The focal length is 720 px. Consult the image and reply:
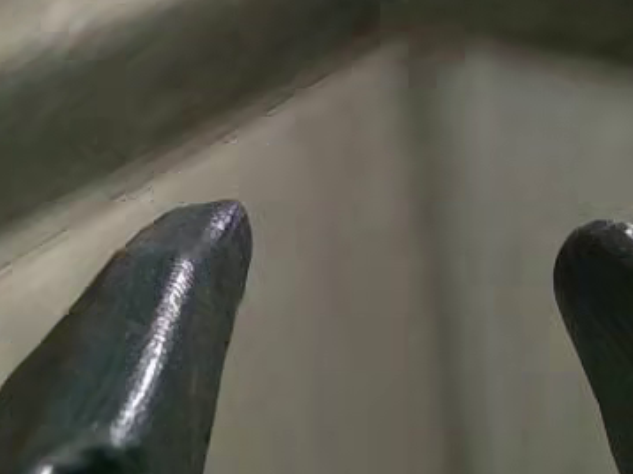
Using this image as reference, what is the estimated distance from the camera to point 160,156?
1.257 ft

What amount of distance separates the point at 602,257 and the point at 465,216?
463 millimetres

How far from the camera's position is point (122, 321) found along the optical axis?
70 millimetres

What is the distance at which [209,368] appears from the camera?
0.083 m

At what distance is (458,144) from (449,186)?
0.142ft

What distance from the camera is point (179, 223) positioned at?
91 mm

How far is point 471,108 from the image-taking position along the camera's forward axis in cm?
47.1

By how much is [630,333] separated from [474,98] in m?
0.400

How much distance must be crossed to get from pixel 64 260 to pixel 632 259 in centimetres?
34.6

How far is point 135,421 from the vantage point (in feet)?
0.202

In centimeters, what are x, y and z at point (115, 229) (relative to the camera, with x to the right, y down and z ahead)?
(-10.7, -0.5, 39.2)

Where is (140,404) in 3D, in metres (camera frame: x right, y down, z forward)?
(-0.015, 0.014, 0.063)

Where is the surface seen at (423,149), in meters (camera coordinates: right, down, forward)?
(0.079, -0.066, 0.529)

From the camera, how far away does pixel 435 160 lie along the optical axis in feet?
1.735

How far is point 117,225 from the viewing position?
39.1cm

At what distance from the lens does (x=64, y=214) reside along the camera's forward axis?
1.211 ft
